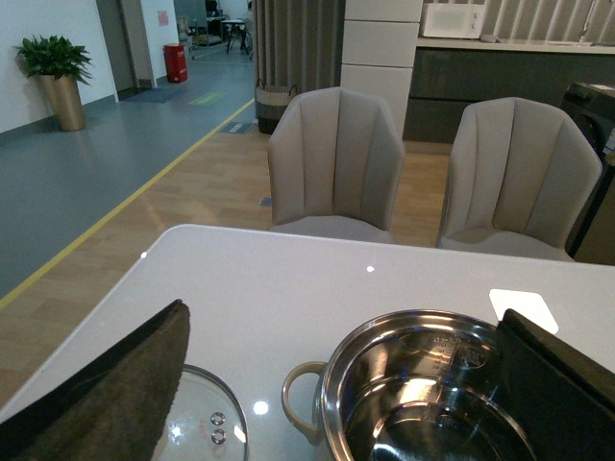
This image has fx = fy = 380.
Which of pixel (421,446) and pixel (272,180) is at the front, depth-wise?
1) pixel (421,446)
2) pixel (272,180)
1)
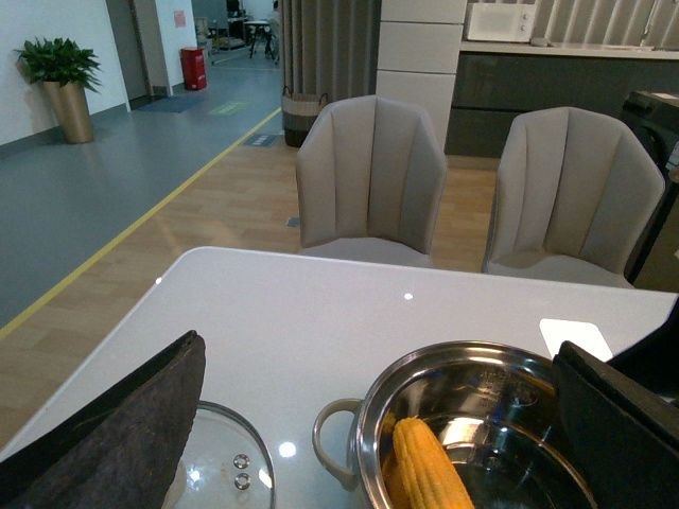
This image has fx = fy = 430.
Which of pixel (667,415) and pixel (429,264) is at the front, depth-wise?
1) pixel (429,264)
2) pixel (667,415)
2)
